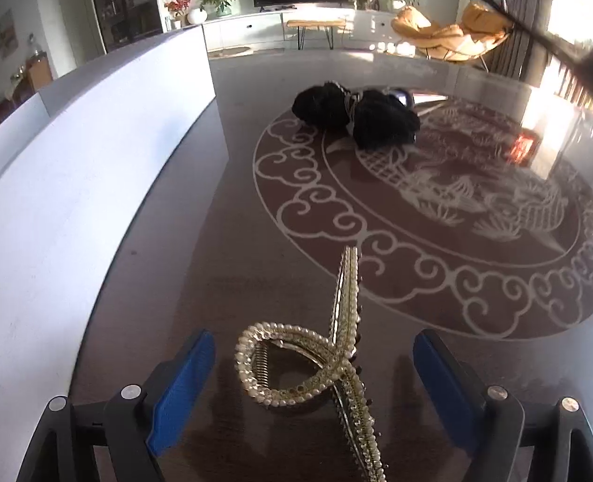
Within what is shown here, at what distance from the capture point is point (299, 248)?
0.540ft

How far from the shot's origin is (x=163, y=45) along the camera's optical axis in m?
0.19

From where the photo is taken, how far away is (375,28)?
2.07 metres

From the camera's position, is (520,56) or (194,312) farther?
(520,56)

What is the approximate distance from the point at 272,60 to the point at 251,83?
0.425 ft

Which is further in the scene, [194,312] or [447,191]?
[447,191]

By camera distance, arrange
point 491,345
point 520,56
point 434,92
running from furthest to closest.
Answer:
point 520,56, point 434,92, point 491,345

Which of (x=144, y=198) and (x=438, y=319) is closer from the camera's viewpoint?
(x=438, y=319)

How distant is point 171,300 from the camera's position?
150 millimetres

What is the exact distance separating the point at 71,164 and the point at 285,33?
2738 millimetres

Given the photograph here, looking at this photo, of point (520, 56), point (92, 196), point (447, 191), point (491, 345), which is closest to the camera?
point (491, 345)

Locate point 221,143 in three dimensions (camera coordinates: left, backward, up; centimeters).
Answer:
(6.8, -25.0, 8.9)

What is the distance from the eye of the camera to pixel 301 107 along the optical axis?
0.767 ft

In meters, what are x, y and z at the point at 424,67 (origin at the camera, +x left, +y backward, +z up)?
(-0.219, -0.409, 0.308)

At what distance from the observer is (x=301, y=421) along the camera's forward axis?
4.18 inches

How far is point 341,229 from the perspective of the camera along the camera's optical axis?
17.1 centimetres

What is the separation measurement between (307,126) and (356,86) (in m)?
0.15

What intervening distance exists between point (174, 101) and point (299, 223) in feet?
0.57

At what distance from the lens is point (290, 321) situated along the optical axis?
137 mm

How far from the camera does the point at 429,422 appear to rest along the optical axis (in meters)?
0.10

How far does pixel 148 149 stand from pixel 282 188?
0.12 metres

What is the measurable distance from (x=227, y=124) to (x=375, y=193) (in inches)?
6.82

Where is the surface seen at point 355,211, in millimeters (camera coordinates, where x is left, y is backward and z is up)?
(-37, -180, 19)
